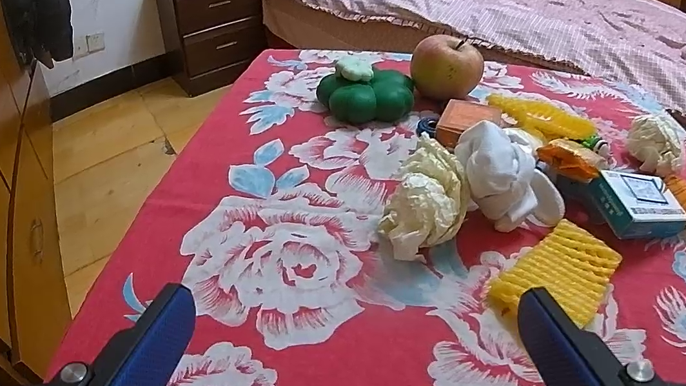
1. Suppose you stand behind the camera facing the same way. Which shoulder, right or left, is the apple closer to?
Right.
2. Where would you grab the apple, its right or left side, to pull it out toward the nearest side edge of the image?
Right.
